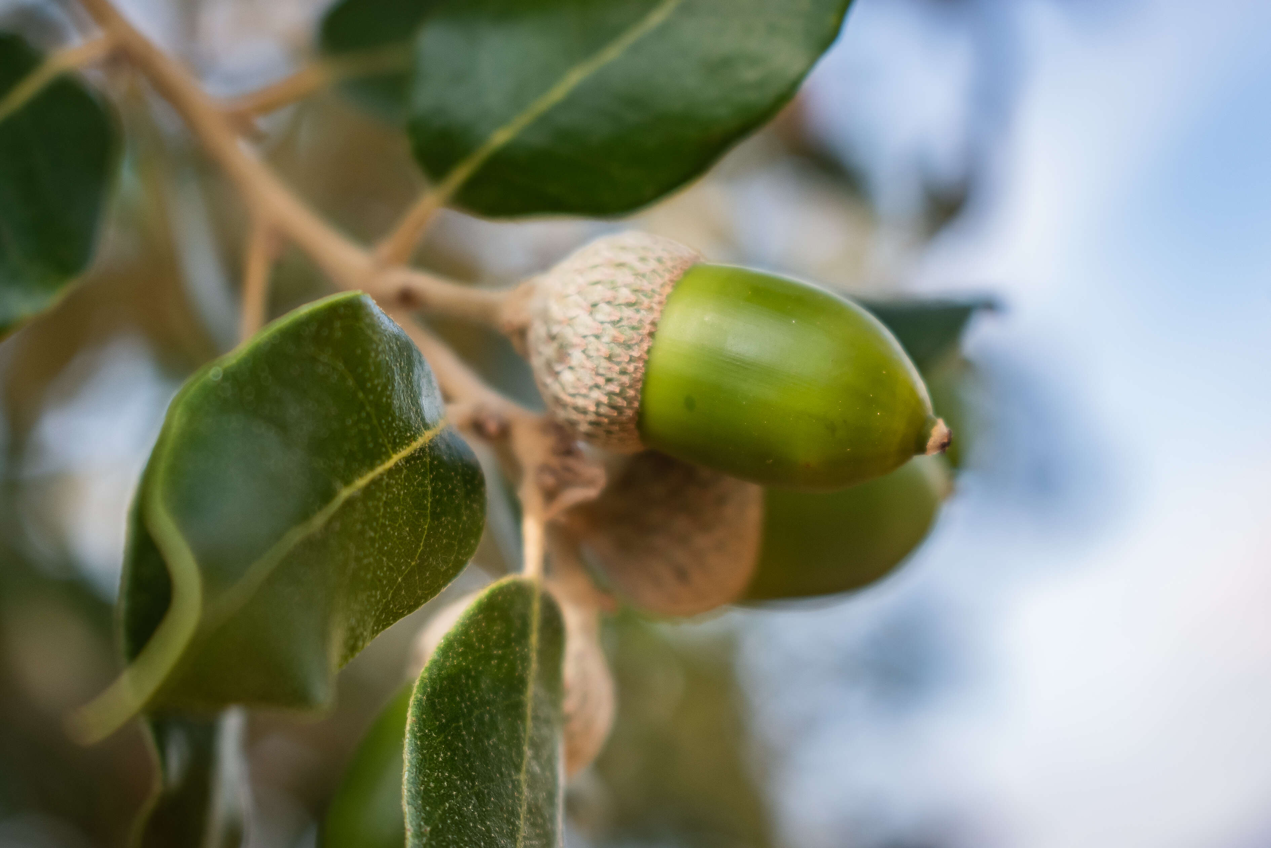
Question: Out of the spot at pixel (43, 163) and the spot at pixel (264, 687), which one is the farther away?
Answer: the spot at pixel (43, 163)

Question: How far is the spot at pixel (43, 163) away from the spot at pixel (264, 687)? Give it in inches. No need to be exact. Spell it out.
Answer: three inches

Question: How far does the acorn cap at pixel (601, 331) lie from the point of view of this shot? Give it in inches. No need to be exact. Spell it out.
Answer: four inches

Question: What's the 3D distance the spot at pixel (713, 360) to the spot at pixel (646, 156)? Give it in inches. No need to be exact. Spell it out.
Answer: one inch

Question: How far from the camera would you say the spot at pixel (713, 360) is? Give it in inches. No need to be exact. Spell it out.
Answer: three inches

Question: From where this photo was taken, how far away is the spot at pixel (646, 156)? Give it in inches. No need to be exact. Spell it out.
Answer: four inches

